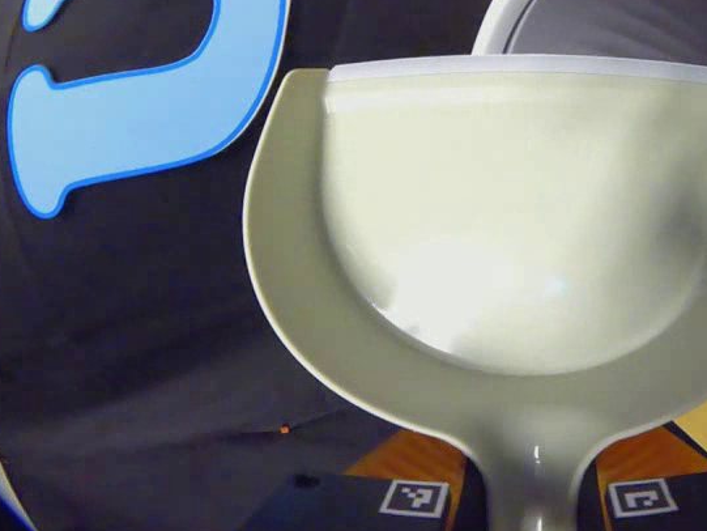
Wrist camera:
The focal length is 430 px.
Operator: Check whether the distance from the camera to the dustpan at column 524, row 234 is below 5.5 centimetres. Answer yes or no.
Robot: No
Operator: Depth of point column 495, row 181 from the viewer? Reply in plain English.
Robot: Measured from the camera, point column 495, row 181 is 11.9 centimetres away.
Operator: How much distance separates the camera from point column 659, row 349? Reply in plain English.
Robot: The depth of point column 659, row 349 is 9.9 centimetres.
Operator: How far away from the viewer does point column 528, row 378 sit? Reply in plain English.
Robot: From the lens, point column 528, row 378 is about 11.9 centimetres away.
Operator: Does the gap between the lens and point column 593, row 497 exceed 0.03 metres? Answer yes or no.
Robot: Yes
